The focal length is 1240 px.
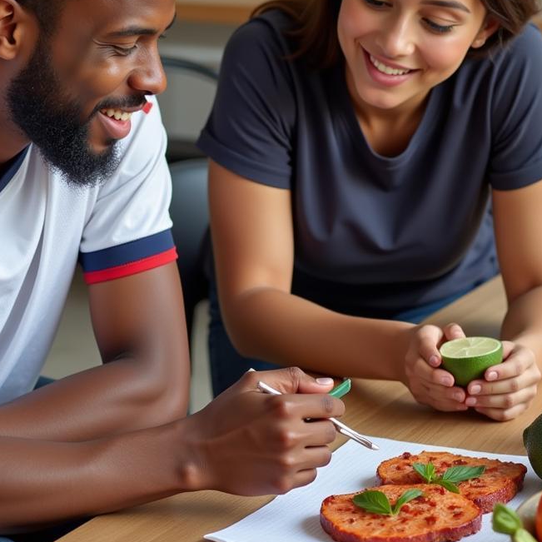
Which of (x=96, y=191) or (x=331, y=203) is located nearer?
(x=96, y=191)

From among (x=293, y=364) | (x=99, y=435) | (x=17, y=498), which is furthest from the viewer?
(x=293, y=364)

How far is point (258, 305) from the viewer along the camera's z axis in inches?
68.5

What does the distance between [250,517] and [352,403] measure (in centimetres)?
35

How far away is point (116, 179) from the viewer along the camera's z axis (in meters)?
1.56

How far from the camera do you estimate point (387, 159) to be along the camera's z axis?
1899 mm

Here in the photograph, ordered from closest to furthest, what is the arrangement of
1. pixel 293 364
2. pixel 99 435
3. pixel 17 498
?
1. pixel 17 498
2. pixel 99 435
3. pixel 293 364

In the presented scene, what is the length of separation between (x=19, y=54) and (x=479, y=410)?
65 centimetres

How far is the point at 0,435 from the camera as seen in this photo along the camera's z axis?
1270 mm

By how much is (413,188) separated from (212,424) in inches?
33.1

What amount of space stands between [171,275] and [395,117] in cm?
54

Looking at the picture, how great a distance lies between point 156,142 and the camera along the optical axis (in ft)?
5.32

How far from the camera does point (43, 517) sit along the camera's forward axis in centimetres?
119

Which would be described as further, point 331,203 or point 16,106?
point 331,203

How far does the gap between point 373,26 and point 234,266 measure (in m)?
0.39

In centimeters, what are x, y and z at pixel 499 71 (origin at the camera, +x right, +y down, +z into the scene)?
(34, -30, 187)

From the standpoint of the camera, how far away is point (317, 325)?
167 cm

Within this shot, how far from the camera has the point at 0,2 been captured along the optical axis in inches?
51.9

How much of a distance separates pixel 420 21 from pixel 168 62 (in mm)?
1040

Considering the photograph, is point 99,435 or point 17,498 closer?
point 17,498

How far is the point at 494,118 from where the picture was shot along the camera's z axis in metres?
1.88

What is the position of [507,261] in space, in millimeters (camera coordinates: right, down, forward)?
(346, -14, 1835)

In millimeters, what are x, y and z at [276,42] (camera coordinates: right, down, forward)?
(9, -354, 1918)
